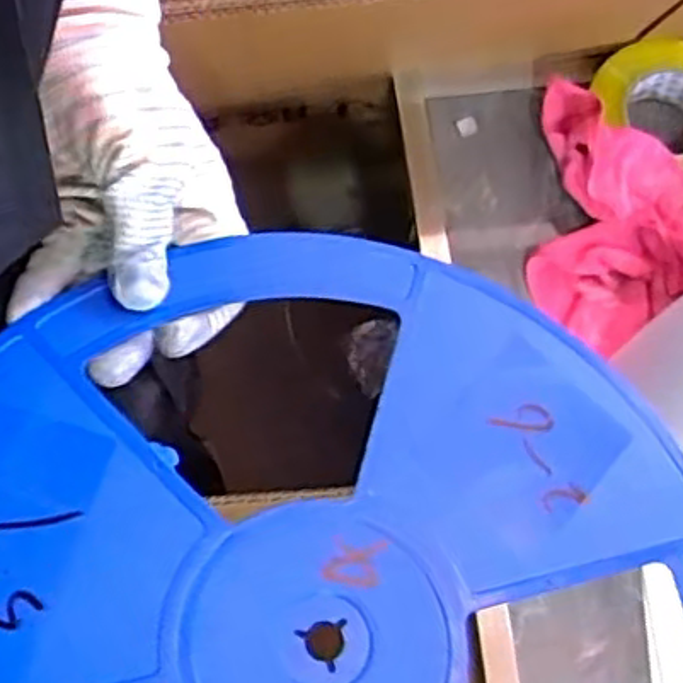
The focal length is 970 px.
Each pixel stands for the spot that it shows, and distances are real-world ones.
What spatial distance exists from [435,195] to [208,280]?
18.80 inches

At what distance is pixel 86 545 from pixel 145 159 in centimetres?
14.2

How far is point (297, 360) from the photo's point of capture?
1.231 m

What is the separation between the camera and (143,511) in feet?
1.133

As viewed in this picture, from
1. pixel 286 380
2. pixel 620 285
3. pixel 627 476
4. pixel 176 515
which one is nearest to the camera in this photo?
pixel 176 515

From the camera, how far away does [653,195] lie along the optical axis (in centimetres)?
79.5

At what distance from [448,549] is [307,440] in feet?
2.683

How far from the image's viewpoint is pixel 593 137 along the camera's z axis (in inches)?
31.14

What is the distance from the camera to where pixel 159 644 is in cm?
32.1

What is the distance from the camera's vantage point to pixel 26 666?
0.313m

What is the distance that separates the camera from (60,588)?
0.326 m

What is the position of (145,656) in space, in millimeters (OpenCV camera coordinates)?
(-64, 103, 319)

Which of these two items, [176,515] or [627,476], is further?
[627,476]

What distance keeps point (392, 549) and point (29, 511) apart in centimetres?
12.8

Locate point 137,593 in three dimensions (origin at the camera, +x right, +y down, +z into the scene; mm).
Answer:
(-69, 85, 329)

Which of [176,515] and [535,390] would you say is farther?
[535,390]

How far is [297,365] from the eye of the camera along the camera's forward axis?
122.8 centimetres

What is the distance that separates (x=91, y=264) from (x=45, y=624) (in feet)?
0.482

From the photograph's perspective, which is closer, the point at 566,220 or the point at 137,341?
the point at 137,341

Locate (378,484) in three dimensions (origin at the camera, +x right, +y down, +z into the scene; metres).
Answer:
(0.014, 0.053, 0.363)

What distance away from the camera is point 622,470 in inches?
15.15

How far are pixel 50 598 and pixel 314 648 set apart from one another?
0.090m

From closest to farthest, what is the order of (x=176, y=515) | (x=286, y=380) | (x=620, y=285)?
(x=176, y=515)
(x=620, y=285)
(x=286, y=380)
